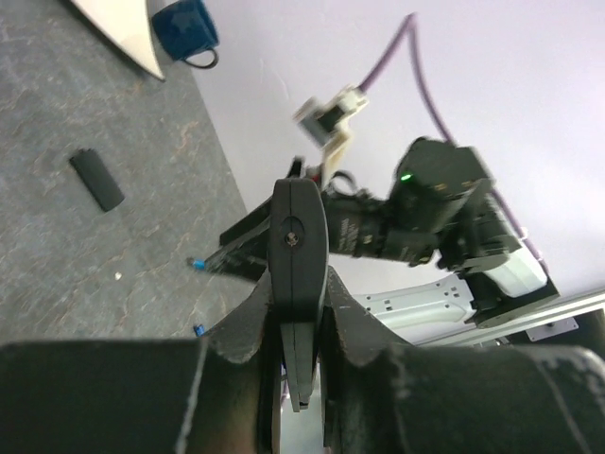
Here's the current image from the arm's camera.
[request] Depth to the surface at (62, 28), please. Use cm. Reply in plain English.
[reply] That's 38.4 cm.
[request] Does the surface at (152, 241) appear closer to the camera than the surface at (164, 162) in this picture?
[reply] Yes
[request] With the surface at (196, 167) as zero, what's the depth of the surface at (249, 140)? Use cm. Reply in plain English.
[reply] The gap is 19.7 cm.
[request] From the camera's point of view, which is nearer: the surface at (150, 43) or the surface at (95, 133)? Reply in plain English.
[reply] The surface at (95, 133) is closer to the camera.
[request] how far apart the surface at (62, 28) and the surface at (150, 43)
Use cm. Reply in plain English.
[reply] About 17.8 cm, straight-line.
